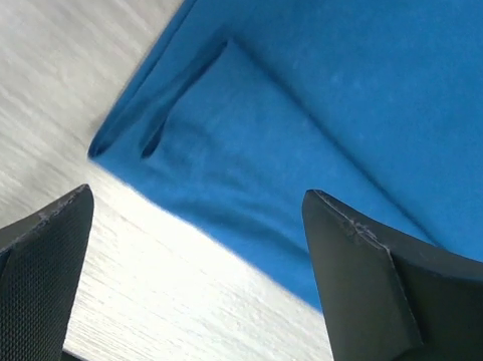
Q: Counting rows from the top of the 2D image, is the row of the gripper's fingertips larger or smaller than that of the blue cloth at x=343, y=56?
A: larger
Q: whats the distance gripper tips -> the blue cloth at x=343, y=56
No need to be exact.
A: 11cm
